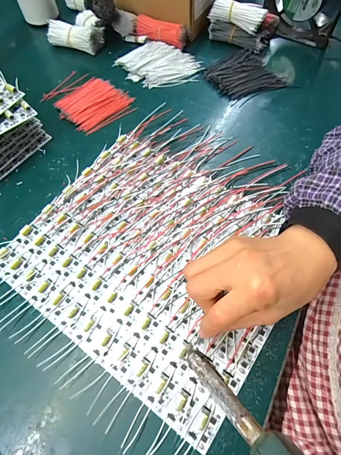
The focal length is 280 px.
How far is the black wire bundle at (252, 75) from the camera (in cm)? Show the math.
Endpoints: (203, 73), (290, 86)
Real size ≈ 14.3 cm
Size in pixels = √((290 − 203)² + (86 − 73)²) = 88 px
Depth = focal length × real size / size in pixels = 280 × 14.3 / 88 = 45.5 cm
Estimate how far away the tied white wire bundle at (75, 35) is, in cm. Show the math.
Endpoints: (46, 33), (104, 43)
Real size ≈ 10.2 cm
Size in pixels = √((104 − 46)² + (43 − 33)²) = 59 px
Depth = focal length × real size / size in pixels = 280 × 10.2 / 59 = 48.4 cm
